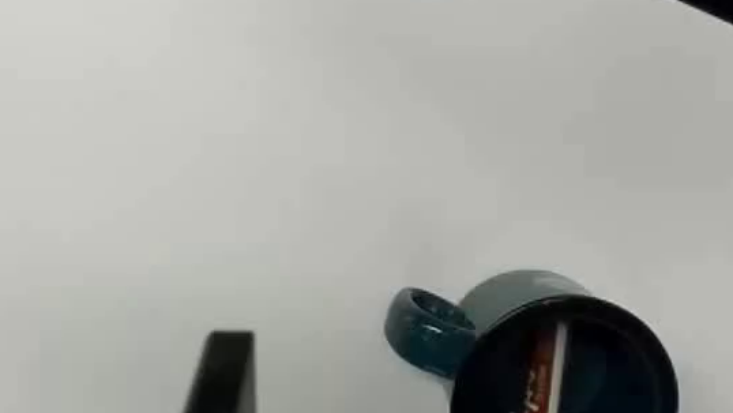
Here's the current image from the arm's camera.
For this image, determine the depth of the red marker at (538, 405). 19 inches
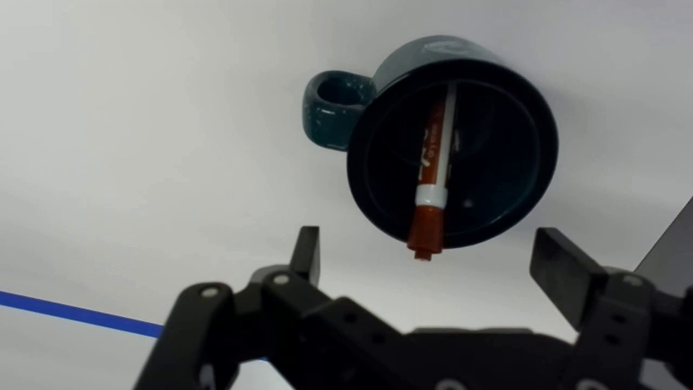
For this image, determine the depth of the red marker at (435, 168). 9 inches
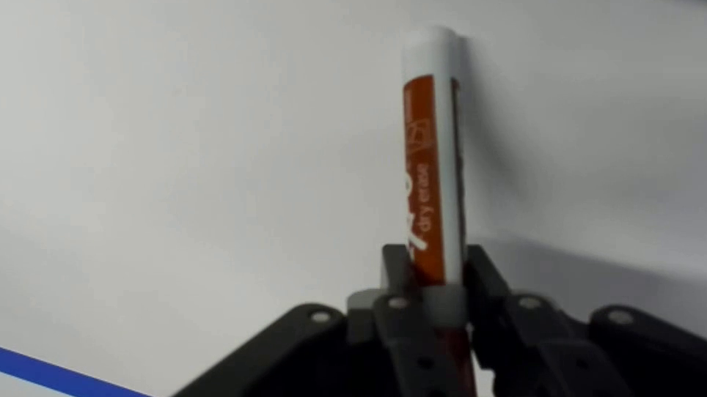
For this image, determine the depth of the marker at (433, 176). 6 inches
